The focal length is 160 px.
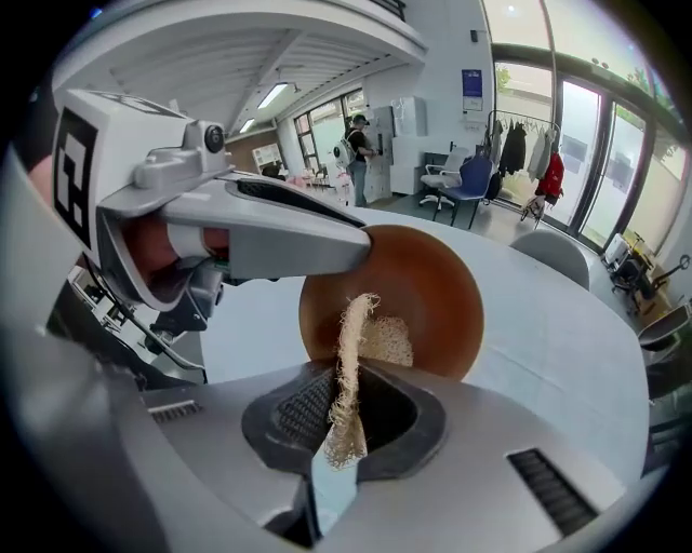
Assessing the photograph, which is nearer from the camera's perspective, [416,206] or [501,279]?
[501,279]

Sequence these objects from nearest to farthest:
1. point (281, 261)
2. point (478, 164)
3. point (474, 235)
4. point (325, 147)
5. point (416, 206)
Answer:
point (281, 261) → point (474, 235) → point (478, 164) → point (416, 206) → point (325, 147)

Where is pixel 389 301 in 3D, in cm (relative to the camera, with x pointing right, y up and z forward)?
(3.2, -1.9, 12.6)

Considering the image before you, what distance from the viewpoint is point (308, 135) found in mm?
3869

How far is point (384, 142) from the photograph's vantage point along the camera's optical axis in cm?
247.7

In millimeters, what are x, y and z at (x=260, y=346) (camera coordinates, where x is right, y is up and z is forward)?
(-165, -127, 267)

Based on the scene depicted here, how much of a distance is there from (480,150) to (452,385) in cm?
327.1

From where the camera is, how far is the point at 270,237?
0.208 feet

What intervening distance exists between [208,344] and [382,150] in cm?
356.2

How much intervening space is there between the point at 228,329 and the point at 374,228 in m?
0.37

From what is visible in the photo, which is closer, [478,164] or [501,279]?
[501,279]

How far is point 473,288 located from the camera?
0.09 m

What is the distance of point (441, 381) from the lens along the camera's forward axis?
0.07m

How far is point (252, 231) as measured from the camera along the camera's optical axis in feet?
0.19

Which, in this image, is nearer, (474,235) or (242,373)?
(242,373)

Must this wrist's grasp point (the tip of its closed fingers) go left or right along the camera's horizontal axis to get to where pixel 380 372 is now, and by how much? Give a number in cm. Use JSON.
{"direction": "right", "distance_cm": 2.5}

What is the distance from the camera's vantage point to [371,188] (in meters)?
3.07

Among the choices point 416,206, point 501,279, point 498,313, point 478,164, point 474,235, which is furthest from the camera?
point 416,206

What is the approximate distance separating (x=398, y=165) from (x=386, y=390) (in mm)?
3439

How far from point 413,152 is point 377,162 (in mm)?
724

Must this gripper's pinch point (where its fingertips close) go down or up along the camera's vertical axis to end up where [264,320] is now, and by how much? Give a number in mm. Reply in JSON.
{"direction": "down", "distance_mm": 35}

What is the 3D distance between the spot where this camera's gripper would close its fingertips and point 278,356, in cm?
20.0

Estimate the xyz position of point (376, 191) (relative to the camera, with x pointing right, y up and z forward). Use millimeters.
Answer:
(575, 1785, 3116)

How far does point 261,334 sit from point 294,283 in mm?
138

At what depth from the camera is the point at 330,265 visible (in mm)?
87

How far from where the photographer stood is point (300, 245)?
0.07 meters

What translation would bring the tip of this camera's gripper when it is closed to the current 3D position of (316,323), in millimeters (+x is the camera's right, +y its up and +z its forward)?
(-16, 20, 7)
